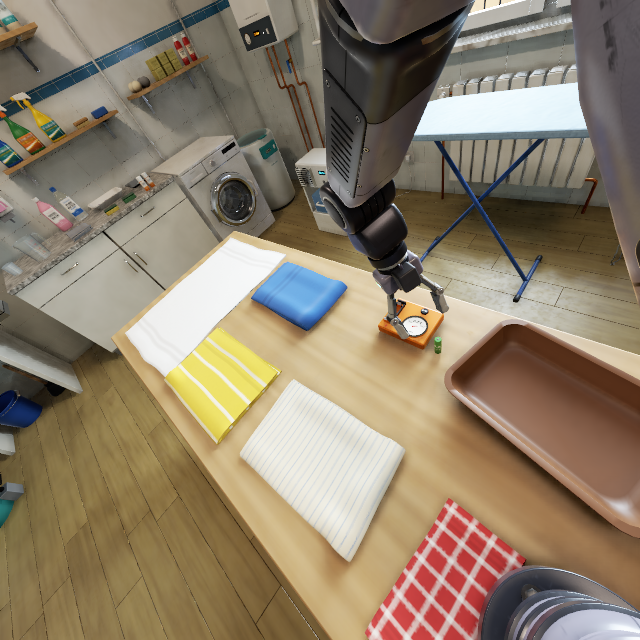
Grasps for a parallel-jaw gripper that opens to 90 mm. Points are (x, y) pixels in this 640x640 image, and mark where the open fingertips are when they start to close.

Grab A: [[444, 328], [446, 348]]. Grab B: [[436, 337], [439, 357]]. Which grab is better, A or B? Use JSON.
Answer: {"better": "B", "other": "slips"}

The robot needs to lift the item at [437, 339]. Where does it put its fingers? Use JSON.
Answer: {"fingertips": [[434, 337], [441, 357]]}

